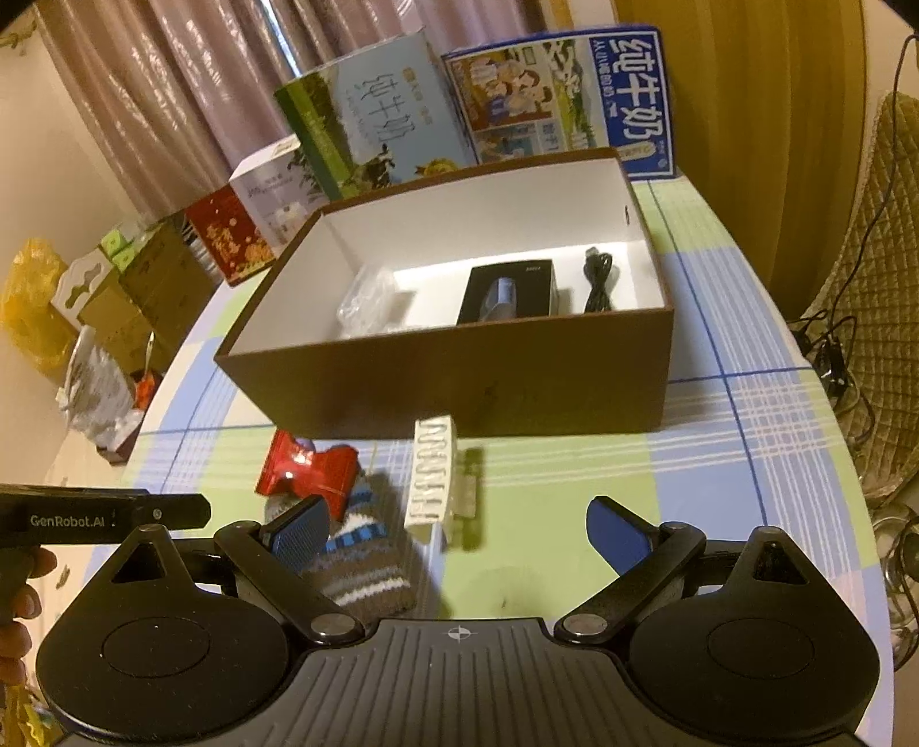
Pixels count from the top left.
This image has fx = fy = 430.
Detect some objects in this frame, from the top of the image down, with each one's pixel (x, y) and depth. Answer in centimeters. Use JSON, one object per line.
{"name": "blue milk carton box", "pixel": [536, 94], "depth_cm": 44.7}
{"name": "blue milk carton box", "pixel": [384, 114], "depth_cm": 45.1}
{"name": "red patterned box", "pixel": [224, 225], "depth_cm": 58.5}
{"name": "black coiled cable", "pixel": [598, 266], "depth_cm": 38.7}
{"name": "brown cardboard box", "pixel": [164, 280], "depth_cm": 110.6}
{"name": "black box", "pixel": [527, 288], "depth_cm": 36.4}
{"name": "white plastic object", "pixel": [366, 308], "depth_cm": 41.9}
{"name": "brown cardboard box", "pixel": [121, 327], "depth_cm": 99.4}
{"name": "brown cardboard box", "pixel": [572, 372], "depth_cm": 25.9}
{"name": "red plastic packet", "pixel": [146, 388], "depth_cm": 99.7}
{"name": "red plastic packet", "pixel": [290, 465], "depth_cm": 27.9}
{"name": "white plastic object", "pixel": [439, 492], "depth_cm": 27.4}
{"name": "striped knitted sock", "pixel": [359, 569], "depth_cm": 24.5}

